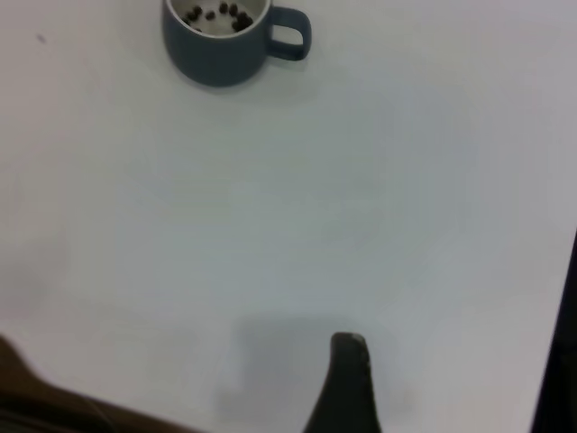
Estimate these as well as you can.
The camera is 0.470 metres above the table.
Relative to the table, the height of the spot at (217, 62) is 0.050 metres.
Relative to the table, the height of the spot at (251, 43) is 0.065 metres.
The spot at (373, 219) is 0.000 metres above the table.
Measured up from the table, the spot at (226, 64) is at 0.046 metres.
